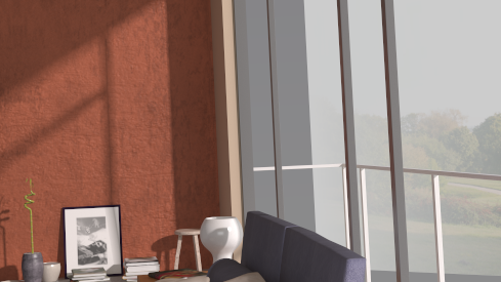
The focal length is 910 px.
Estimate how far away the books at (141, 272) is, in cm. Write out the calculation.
Edge pixels: (125, 269), (157, 270)
Real size: about 24.1 cm
Apparent size = sqrt((157 - 125)^2 + (270 - 269)^2) = 32 px
Depth = focal length * real size / apparent size = 910 * 24.1 / 32 = 685.3 cm
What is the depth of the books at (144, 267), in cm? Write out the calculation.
Edge pixels: (125, 267), (159, 267)
Real size: about 26.3 cm
Apparent size = 159 - 125 = 34 px
Depth = focal length * real size / apparent size = 910 * 26.3 / 34 = 703.9 cm
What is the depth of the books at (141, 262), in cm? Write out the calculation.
Edge pixels: (124, 265), (159, 263)
Real size: about 26.2 cm
Apparent size = sqrt((159 - 124)^2 + (265 - 263)^2) = 35 px
Depth = focal length * real size / apparent size = 910 * 26.2 / 35 = 681.2 cm
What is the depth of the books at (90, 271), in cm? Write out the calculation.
Edge pixels: (71, 272), (106, 272)
Real size: about 26.4 cm
Apparent size = 106 - 71 = 35 px
Depth = focal length * real size / apparent size = 910 * 26.4 / 35 = 686.4 cm
